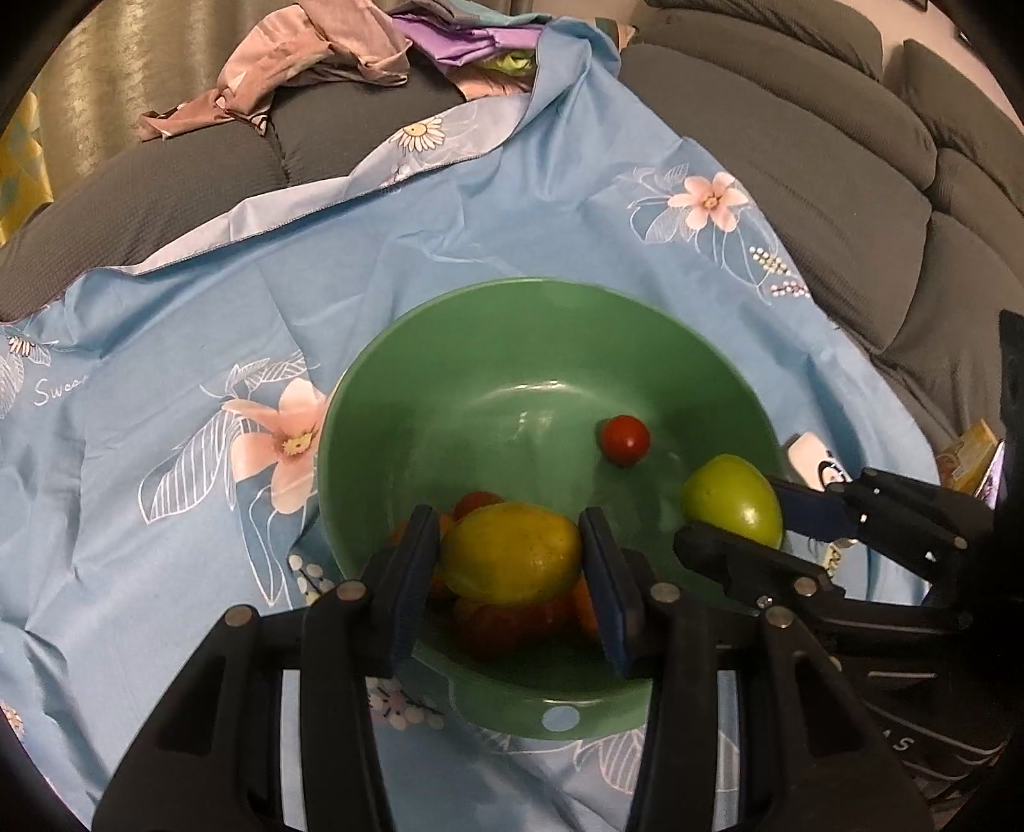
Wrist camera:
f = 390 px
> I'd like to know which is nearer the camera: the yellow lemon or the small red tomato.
the yellow lemon
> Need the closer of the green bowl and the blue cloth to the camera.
the green bowl
